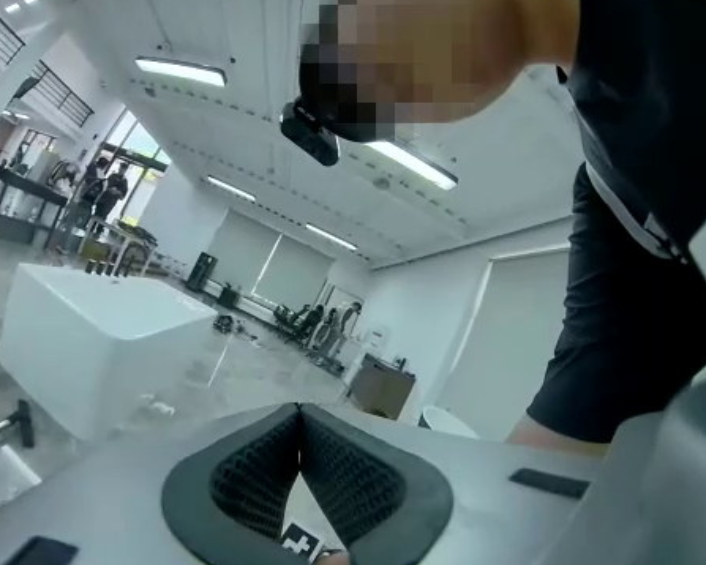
Operator: How far off is the spot at (454, 231) from whoever took this picture? Give it in feet. Digits only.
Robot: 10.7
Operator: The spot at (455, 212) — depth? Give it in feet. Digits only.
Robot: 10.4
Operator: What's the camera depth reading for the spot at (348, 153)? Give it in feet. Digits only.
Robot: 9.4
Operator: Between the spot at (454, 231) and the spot at (348, 153), what's the distance? Give it in feet. Digits only.
Robot: 5.7
Operator: nearer the camera? the spot at (270, 179) or the spot at (449, 272)
Robot: spot at (449, 272)
Operator: How far does the camera sit from the spot at (198, 286)? Give it in feet. Digits only.
Robot: 15.4
Operator: How far off is the spot at (274, 201) from whoever took this picture? Give it in feet. Digits only.
Robot: 15.4
